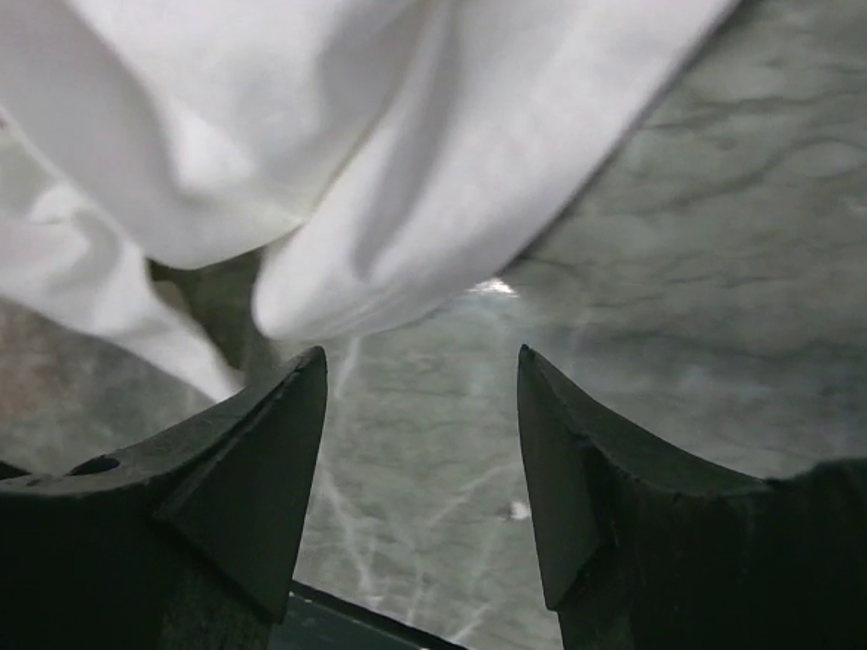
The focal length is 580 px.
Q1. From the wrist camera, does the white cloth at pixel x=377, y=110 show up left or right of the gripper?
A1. left

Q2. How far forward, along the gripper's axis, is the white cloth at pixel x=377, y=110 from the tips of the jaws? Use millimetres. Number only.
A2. 47

